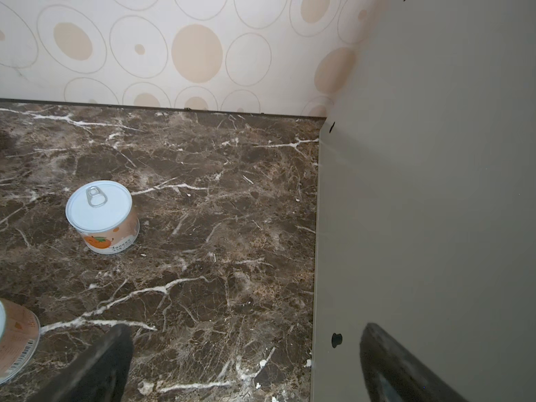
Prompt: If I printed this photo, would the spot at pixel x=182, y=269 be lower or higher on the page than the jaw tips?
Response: higher

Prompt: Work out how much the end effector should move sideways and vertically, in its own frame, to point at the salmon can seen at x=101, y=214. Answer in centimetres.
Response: 17.8cm to the left / 5.2cm down

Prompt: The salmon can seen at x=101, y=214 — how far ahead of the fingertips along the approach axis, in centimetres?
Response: 19.9cm

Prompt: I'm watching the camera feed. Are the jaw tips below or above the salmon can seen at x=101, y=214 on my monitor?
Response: below

